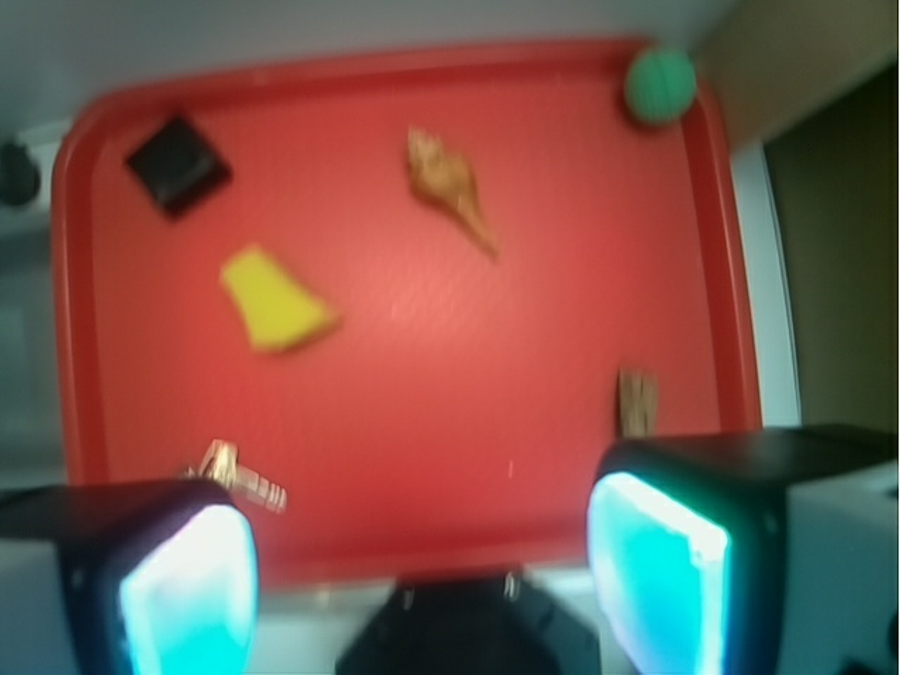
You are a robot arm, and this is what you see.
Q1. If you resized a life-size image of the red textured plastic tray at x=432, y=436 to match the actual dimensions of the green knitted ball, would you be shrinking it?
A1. yes

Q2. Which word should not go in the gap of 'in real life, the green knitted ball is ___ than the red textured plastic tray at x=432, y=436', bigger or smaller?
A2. bigger

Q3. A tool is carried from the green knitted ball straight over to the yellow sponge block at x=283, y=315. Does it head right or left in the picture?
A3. left

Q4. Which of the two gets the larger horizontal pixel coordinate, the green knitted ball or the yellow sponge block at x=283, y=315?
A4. the green knitted ball

